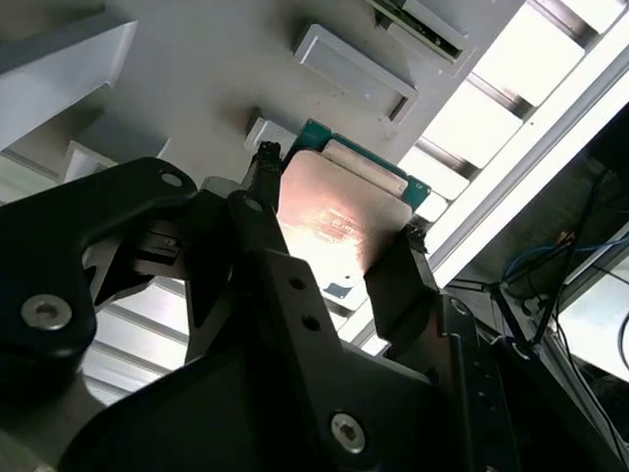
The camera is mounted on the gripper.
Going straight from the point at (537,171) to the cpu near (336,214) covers 15.9 cm.
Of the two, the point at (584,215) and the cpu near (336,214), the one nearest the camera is the cpu near (336,214).
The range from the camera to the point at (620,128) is 106.5 cm.
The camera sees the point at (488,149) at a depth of 24.3 cm.
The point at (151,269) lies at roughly 10.1 cm from the camera.
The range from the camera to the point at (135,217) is 9.1 cm.
